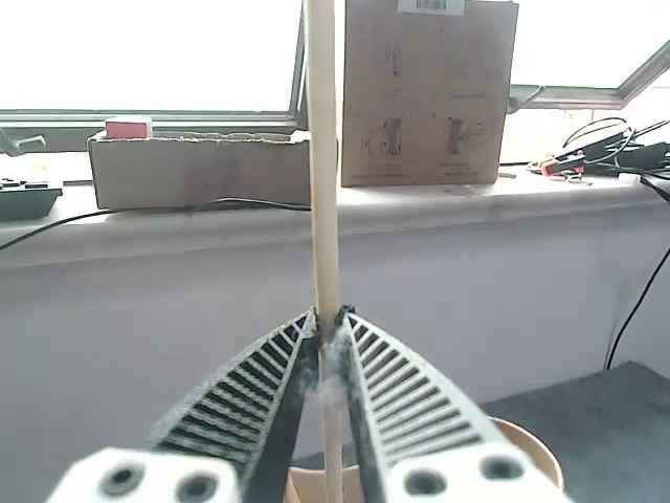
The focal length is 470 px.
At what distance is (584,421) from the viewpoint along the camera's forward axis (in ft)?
1.845

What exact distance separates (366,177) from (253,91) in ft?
1.076

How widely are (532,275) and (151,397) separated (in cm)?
42.6

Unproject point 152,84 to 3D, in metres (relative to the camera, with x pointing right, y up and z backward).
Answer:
(-0.258, 0.234, -0.672)

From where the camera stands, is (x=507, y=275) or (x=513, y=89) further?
(x=513, y=89)

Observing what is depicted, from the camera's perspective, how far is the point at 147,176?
34.5 centimetres

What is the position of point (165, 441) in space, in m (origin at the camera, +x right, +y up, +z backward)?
(-0.031, -0.035, -0.086)

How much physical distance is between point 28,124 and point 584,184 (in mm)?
692

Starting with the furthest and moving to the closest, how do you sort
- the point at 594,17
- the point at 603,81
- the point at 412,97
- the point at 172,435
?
the point at 603,81 → the point at 594,17 → the point at 412,97 → the point at 172,435

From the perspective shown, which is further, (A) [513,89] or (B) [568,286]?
(A) [513,89]

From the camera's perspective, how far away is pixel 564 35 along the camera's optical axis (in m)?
1.005

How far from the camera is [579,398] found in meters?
0.610

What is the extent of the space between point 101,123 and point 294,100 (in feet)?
0.918

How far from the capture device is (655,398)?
0.607 m

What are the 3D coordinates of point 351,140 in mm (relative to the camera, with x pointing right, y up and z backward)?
(17, 110, -475)

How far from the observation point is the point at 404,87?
18.58 inches

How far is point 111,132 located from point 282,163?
13.2 centimetres

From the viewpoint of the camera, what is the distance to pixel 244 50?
2.256 ft

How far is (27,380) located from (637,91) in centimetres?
133.8

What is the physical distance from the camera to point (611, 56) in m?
1.081

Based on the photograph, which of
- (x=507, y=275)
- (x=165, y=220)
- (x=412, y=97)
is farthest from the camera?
(x=507, y=275)

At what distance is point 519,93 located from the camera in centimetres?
106.3

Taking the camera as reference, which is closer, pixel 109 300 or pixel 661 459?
pixel 109 300
